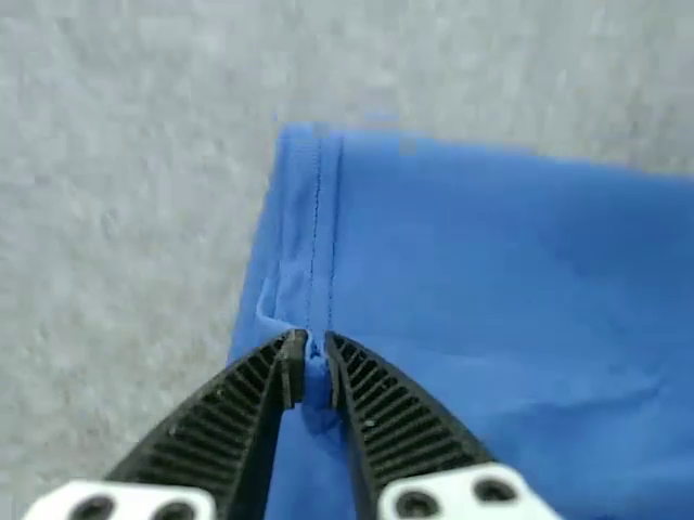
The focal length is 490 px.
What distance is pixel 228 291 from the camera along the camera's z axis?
19.1 cm

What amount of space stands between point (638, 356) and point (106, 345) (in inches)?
7.65

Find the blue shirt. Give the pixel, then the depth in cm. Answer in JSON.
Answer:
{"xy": [488, 294], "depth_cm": 16.9}

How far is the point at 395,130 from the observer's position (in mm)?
183

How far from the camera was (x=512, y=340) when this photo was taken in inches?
6.63

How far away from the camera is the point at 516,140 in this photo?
0.18 metres

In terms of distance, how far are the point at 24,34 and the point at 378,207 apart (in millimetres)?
153

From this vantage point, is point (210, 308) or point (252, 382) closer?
point (252, 382)

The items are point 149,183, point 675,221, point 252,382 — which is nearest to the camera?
point 252,382

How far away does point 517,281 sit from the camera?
0.17 metres

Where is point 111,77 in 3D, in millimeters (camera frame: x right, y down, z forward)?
(-86, -68, 189)

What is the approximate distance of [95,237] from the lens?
0.19m

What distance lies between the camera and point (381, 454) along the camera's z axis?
84 mm

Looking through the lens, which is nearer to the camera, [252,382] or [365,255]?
[252,382]

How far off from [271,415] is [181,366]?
102mm

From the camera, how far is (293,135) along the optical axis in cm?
17.3

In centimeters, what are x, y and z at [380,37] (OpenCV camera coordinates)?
(1.6, -8.0, 18.2)

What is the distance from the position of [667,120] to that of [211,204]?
169 mm
